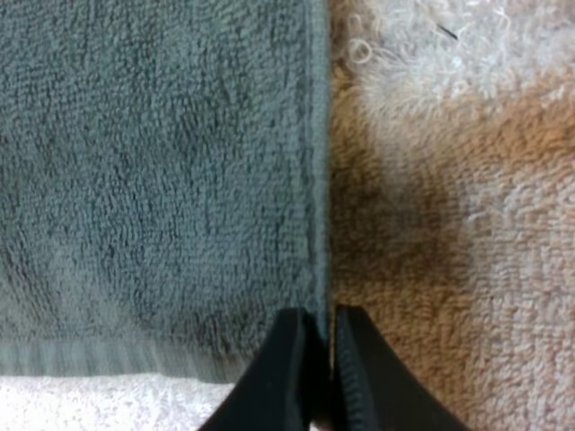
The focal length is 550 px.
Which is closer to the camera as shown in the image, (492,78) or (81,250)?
(492,78)

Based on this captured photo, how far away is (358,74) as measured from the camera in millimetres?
129

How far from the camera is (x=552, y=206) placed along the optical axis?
122 millimetres

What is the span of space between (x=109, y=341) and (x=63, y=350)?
16 mm

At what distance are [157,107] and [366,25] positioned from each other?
0.052m

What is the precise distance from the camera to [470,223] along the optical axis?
5.01 inches

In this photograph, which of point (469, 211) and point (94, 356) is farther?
point (94, 356)

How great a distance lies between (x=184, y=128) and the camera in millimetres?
129

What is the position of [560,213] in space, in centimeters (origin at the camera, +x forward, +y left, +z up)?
(12.2, -5.9, 0.2)

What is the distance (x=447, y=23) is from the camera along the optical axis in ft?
0.400

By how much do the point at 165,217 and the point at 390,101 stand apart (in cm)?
6.1

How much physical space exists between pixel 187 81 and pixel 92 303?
0.214 ft

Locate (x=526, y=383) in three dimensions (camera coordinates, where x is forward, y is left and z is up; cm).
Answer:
(13.0, -5.5, -3.8)

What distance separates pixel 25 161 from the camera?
143mm

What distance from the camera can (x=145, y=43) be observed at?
0.420 feet

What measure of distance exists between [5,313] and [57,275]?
0.075 feet

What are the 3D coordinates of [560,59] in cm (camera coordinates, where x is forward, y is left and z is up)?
(11.7, -5.6, 3.5)

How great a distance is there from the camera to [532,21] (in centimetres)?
11.7

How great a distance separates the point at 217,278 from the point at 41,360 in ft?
0.210

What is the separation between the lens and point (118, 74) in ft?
0.430
